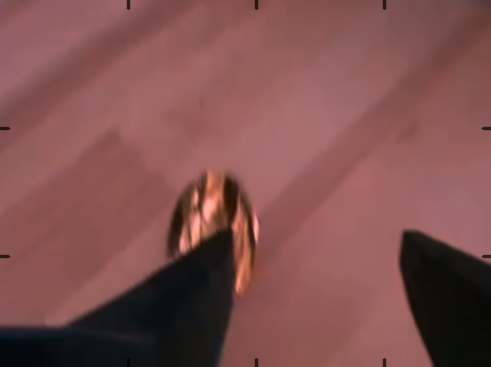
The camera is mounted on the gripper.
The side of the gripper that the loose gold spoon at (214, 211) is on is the left.
